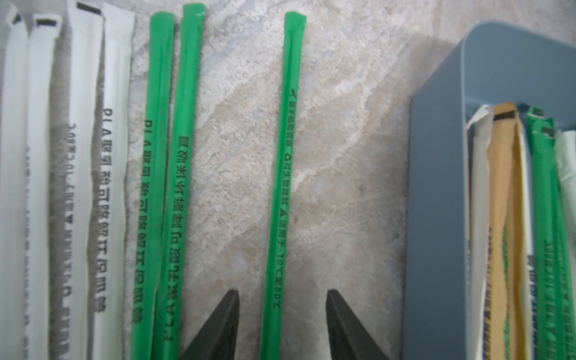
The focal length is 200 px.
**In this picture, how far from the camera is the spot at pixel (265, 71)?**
5.0 inches or so.

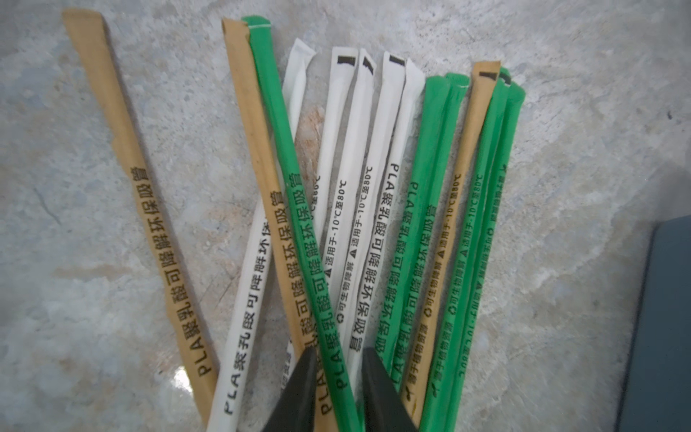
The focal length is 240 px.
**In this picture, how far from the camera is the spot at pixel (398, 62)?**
5.5 inches or so.

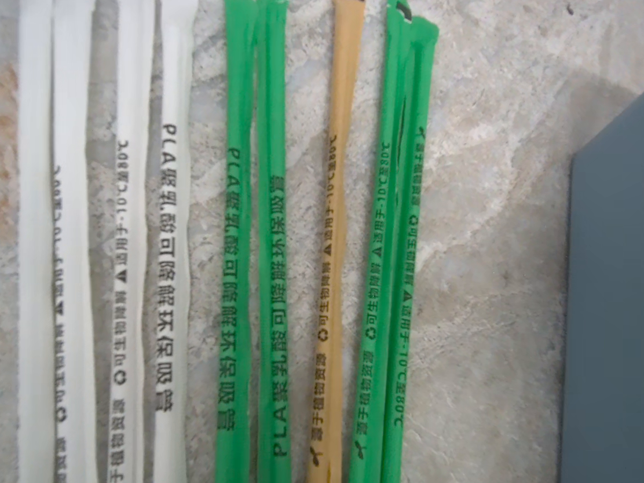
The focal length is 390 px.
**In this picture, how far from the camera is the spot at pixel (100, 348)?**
4.8 inches or so.

